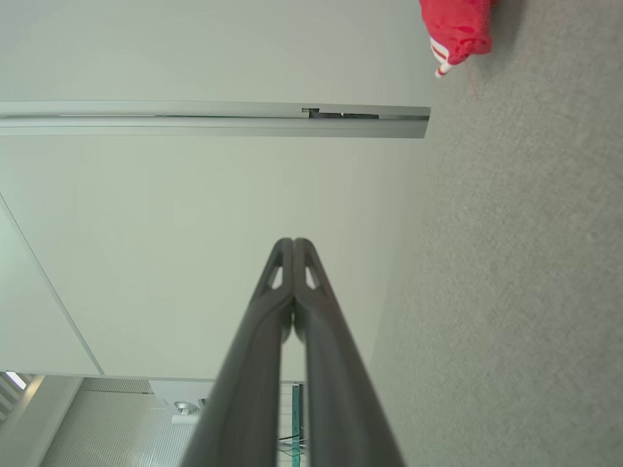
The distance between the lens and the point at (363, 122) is 65.9 cm.
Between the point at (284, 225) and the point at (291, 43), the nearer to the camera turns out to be the point at (291, 43).
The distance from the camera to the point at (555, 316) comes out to 17.0 cm.
